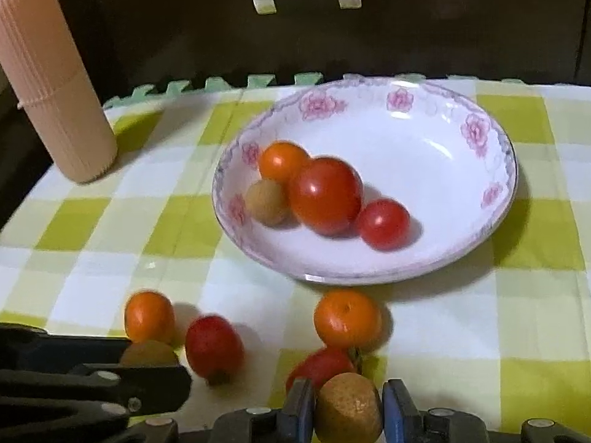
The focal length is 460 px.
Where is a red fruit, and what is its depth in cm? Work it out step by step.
Location: (213, 346)
Edges: (190, 325), (237, 372)
Apparent size = √((237 − 190)² + (372 − 325)²) = 66 px
Physical size ≈ 3.4 cm
Depth = focal length × physical size ÷ apparent size = 460 × 3.4 ÷ 66 = 23.7 cm
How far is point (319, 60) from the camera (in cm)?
38.0
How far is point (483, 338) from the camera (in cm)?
22.6
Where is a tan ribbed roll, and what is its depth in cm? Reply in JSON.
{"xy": [26, 27], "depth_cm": 21.9}
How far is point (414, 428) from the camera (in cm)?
10.4
